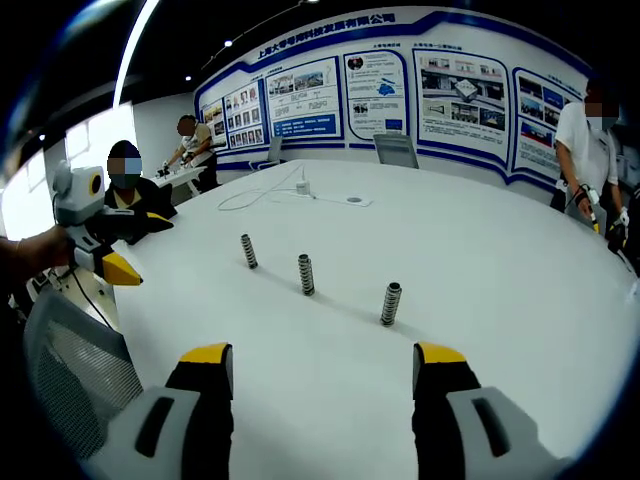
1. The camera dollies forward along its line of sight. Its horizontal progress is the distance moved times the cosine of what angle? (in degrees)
30 deg
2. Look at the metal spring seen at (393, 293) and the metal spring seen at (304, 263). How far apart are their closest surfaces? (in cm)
9.4 cm
